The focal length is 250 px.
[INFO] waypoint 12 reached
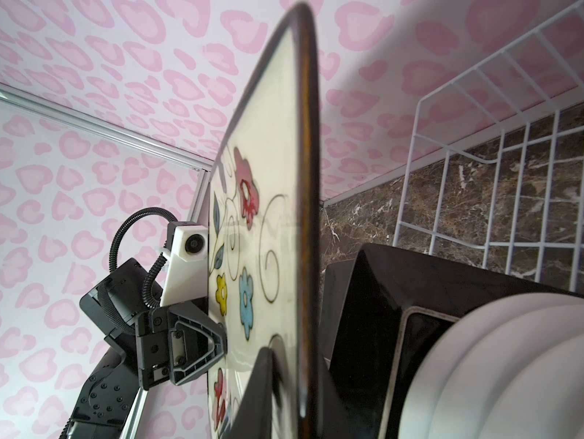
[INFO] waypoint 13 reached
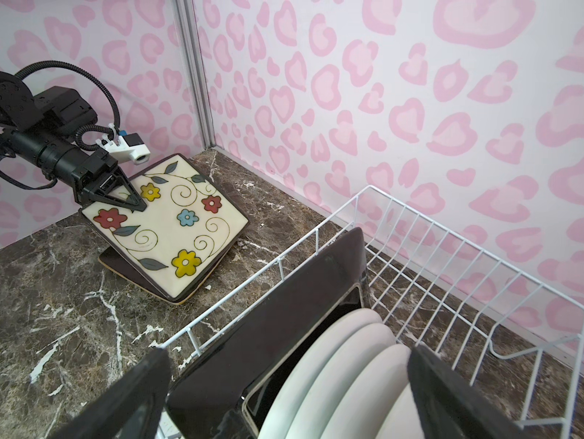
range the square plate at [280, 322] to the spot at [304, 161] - 45.0 centimetres.
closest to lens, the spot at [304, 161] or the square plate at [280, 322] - The square plate at [280, 322].
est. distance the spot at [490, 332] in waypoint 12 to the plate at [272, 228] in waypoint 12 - 15.8 centimetres.
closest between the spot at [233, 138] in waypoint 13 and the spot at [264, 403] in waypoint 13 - The spot at [264, 403] in waypoint 13.
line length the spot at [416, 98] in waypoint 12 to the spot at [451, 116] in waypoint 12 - 6.4 centimetres.
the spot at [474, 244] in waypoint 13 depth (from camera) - 38.9 centimetres.
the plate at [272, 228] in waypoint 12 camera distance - 8.8 centimetres.
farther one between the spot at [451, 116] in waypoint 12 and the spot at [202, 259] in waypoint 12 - The spot at [451, 116] in waypoint 12.
